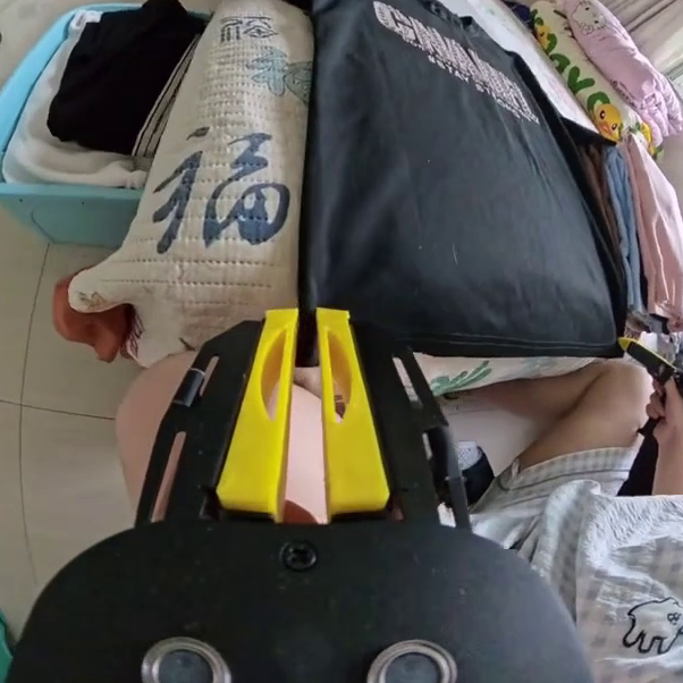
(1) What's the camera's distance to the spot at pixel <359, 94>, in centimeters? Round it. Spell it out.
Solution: Twenty-six centimetres.
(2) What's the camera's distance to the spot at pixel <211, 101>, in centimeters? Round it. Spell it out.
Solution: Twenty-two centimetres.
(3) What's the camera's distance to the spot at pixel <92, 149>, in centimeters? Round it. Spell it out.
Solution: Thirty-eight centimetres.
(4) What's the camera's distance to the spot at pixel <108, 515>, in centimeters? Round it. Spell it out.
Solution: Fifty-one centimetres.
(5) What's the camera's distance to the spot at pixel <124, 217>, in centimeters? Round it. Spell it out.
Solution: Forty-two centimetres.
